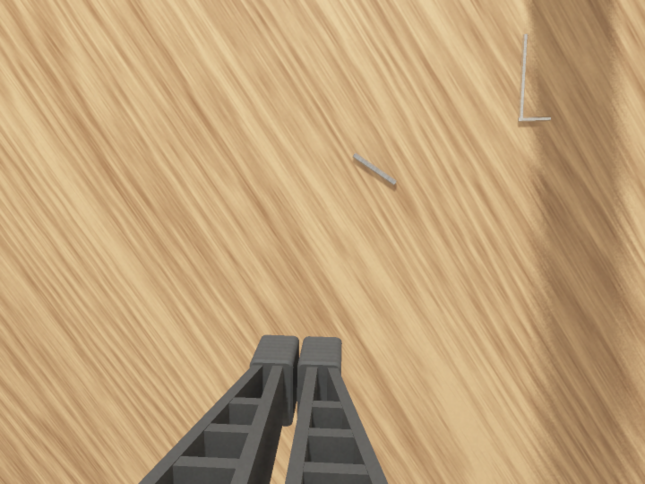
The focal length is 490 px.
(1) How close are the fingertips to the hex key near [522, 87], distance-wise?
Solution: The fingertips are 0.31m from the hex key near [522, 87].
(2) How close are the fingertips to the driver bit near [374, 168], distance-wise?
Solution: The fingertips are 0.28m from the driver bit near [374, 168].
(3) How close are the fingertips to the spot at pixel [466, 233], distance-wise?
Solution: The fingertips are 0.30m from the spot at pixel [466, 233].
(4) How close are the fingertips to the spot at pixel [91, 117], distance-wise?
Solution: The fingertips are 0.36m from the spot at pixel [91, 117].
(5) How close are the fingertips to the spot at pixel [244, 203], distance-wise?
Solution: The fingertips are 0.30m from the spot at pixel [244, 203].
